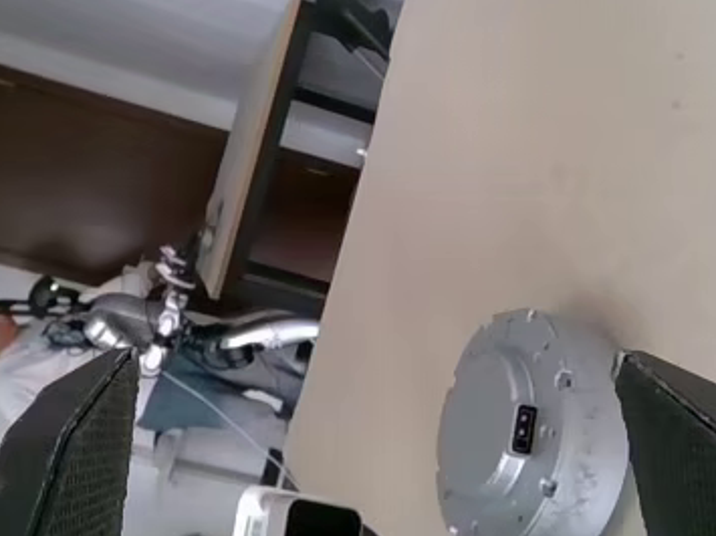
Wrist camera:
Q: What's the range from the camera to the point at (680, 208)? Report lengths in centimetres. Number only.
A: 26.8
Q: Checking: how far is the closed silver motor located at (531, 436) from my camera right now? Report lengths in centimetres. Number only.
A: 26.9
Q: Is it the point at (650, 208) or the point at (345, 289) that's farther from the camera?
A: point at (345, 289)
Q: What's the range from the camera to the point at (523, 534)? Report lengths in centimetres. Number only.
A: 26.4
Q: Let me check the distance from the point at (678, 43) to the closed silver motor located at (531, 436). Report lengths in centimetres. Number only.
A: 15.1
